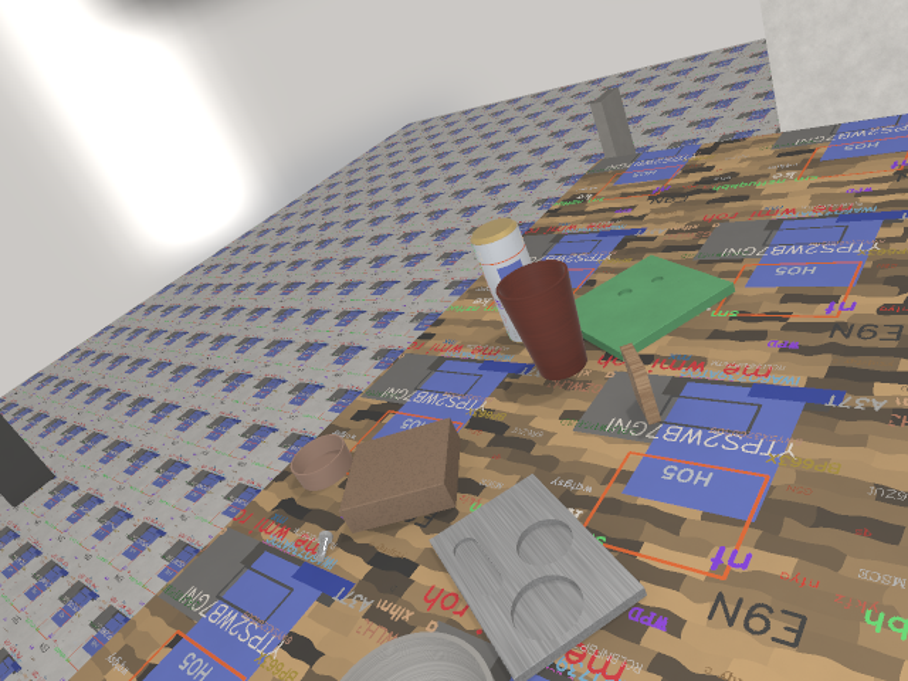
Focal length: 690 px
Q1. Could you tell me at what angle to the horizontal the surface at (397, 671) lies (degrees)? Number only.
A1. 68

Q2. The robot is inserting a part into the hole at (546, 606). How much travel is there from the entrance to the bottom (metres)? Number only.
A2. 0.006

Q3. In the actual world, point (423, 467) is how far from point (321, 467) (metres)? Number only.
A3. 0.158

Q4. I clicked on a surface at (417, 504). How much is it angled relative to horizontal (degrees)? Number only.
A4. 90

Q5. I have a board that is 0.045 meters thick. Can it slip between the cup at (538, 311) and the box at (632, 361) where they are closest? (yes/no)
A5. yes

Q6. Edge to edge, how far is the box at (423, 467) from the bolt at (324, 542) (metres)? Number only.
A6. 0.017

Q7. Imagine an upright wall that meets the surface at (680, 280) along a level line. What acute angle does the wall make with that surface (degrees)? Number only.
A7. 90

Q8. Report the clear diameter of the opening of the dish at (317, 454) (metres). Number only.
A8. 0.056

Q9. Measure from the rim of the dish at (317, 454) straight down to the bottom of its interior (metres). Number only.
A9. 0.020

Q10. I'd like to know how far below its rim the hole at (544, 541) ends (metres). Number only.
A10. 0.006

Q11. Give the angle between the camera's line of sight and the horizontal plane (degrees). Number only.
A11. 27

